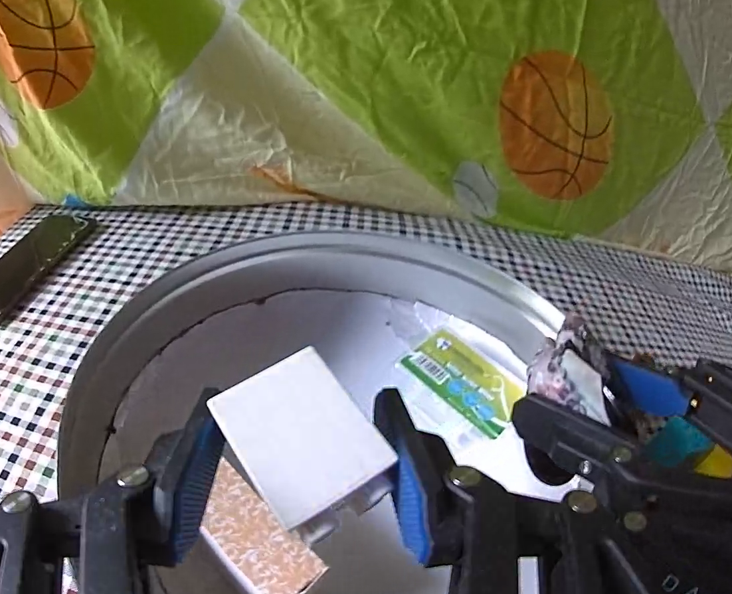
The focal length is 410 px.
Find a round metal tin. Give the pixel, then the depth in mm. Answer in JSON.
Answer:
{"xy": [245, 259], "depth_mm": 242}

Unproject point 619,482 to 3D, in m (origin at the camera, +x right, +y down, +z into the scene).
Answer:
(0.075, 0.051, 0.091)

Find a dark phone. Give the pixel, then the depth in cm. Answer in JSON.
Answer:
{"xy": [29, 269], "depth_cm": 26.2}

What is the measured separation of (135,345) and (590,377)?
209 millimetres

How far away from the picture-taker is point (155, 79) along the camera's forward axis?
0.956 feet

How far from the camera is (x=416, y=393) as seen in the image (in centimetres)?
20.9

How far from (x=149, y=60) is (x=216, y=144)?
0.348 ft

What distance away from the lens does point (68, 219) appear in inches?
12.81

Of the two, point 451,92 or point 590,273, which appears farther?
point 590,273

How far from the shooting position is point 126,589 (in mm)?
41

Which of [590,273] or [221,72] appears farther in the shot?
[590,273]

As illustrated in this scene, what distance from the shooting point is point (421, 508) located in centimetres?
7.3

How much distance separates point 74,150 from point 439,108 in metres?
0.348

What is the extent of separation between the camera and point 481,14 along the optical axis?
0.275m

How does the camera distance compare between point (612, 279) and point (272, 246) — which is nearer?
point (272, 246)

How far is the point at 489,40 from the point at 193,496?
37.3 centimetres

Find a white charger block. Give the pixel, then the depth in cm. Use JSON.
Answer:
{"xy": [301, 438], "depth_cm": 8.8}

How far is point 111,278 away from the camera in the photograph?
28.2 cm

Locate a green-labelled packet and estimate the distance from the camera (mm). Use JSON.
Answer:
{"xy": [464, 385], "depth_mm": 215}

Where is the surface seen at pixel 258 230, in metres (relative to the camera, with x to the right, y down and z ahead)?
(-0.100, -0.063, 0.367)

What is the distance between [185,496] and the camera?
2.80 inches
